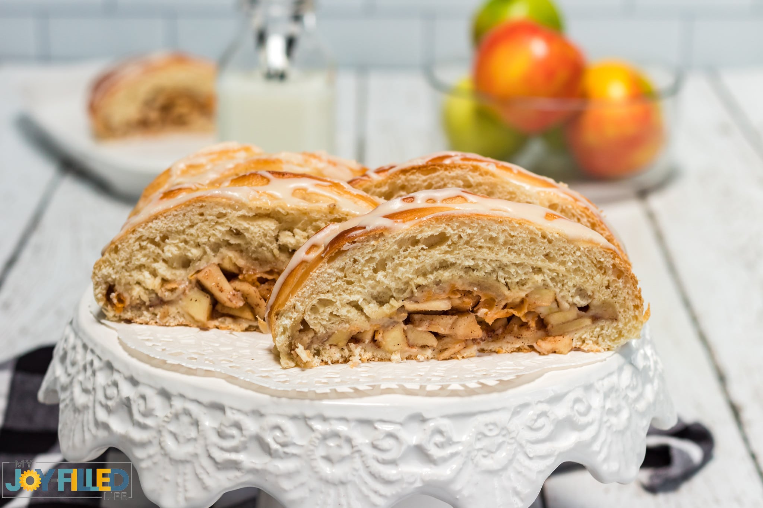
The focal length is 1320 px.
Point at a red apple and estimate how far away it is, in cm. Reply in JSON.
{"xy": [616, 122], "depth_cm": 81.0}
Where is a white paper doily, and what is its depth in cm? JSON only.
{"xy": [319, 380], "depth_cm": 47.7}
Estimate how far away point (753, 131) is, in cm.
98.4
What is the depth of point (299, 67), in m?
0.820
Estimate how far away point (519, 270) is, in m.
0.498
